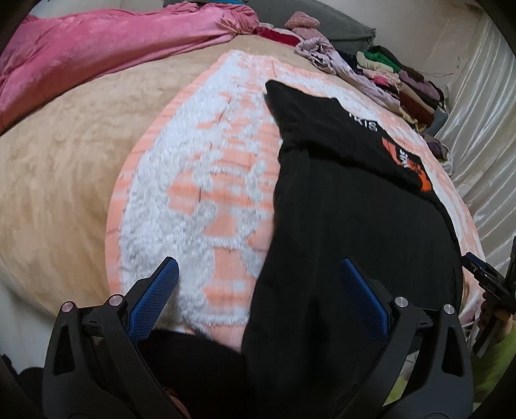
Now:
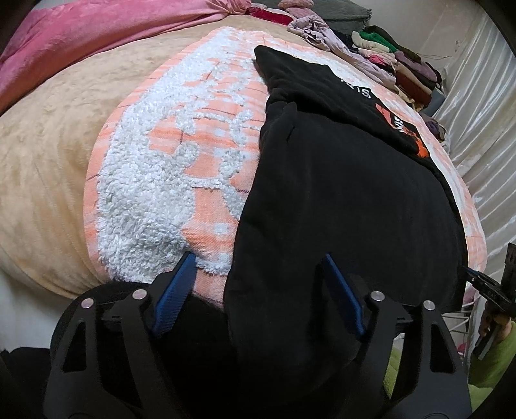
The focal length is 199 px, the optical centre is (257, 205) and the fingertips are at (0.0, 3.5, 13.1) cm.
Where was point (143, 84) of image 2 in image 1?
[155, 122]
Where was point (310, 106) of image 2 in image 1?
[321, 152]
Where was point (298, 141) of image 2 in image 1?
[310, 196]
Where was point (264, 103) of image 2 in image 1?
[277, 151]
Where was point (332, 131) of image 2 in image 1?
[341, 179]
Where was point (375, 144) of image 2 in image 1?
[381, 187]
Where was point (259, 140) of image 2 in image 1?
[274, 198]
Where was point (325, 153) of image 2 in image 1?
[334, 209]
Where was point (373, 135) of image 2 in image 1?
[379, 177]
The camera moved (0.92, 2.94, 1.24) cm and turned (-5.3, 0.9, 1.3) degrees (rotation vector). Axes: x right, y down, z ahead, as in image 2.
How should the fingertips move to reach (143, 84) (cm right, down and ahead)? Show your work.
Match in image 1: (155, 122)
Lens distortion: too large to triangulate
Depth ≈ 16.5 cm
Right of the camera ≈ -12.9 cm
Down from the camera ≈ -13.6 cm
From the fingertips = (right, down, depth) − fingertips = (-12.9, -13.6, 16.5) − (0.0, 3.5, 13.1) = (-12.9, -17.1, 3.4) cm
Between the fingers? no
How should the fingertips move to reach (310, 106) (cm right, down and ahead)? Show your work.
Match in image 1: (321, 152)
Lens distortion: too large to triangulate
Depth ≈ 19.8 cm
Right of the camera ≈ 5.9 cm
Down from the camera ≈ -11.1 cm
From the fingertips = (right, down, depth) − fingertips = (5.9, -11.1, 19.8) − (0.0, 3.5, 13.1) = (5.9, -14.6, 6.7) cm
Between the fingers? no
